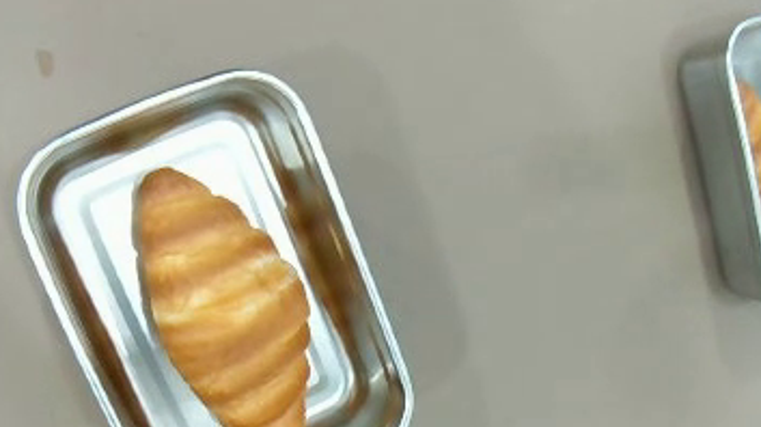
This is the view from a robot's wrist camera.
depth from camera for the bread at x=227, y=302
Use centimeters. 32.8 centimeters
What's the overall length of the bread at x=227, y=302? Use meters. 0.124 meters
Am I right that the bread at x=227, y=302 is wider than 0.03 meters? yes
